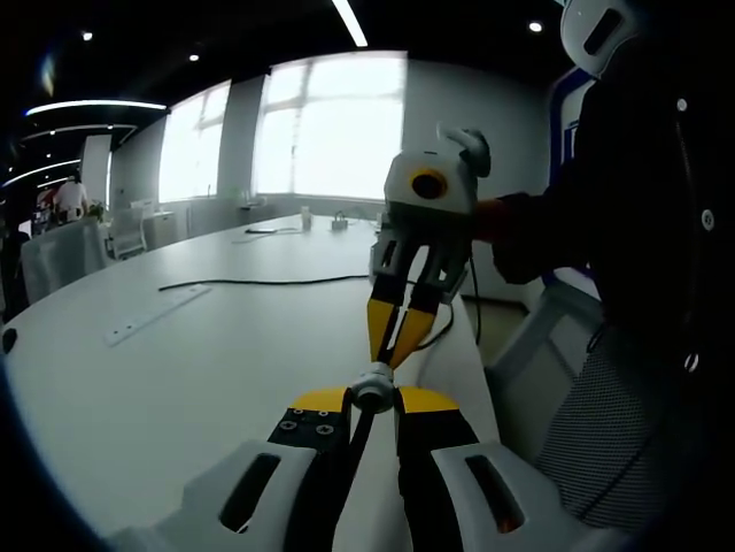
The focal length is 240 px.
[request] how much further is the point at <242, 183> than the point at <307, 257> from the cam
Report lengths in mm.
[reply] 1765
[request] Is the point at <231, 182> or the gland at <373, 388> the nearer one?
[reply] gland at <373, 388>
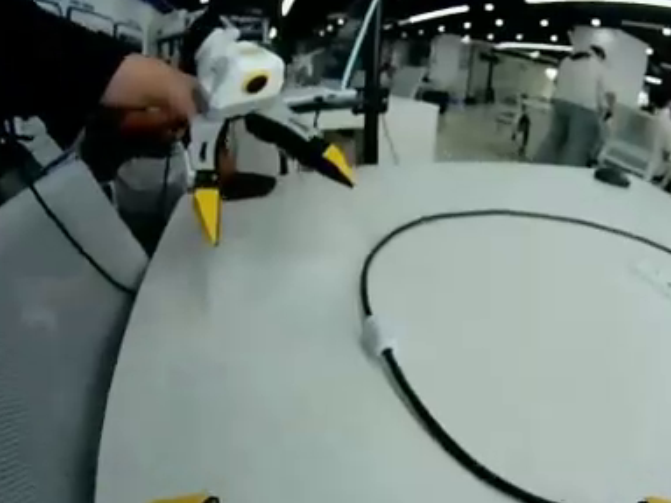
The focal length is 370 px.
[request] how much further is the point at <405, 120> than the gland at <375, 335> from the cam
Report lengths in mm.
[reply] 1780
[request] Is the point at <449, 311> or the point at <600, 219> the nearer one?
[reply] point at <449, 311>
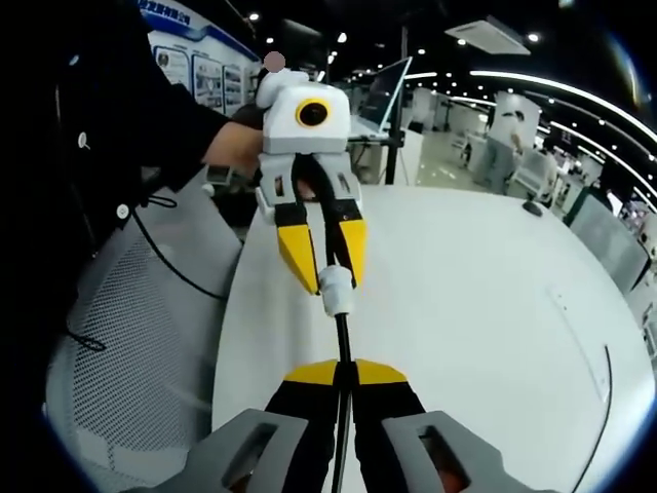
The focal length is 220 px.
[request] how much further is the point at <469, 99> than the point at <394, 151> from the cam
Report lengths in mm.
[reply] 2800
[request] Is the point at <501, 343> or the gland at <338, 287> the nearer one?
[reply] gland at <338, 287>
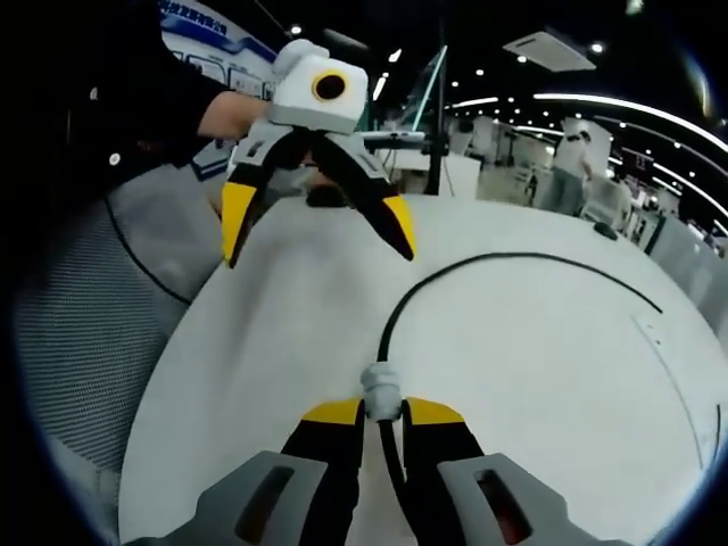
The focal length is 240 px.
[request] how much further is the point at <406, 141> than the point at <424, 394> from the cam
Report lengths in mm.
[reply] 366
[request] Is the point at <250, 311> or the gland at <382, 391> the nearer one?
[reply] gland at <382, 391>
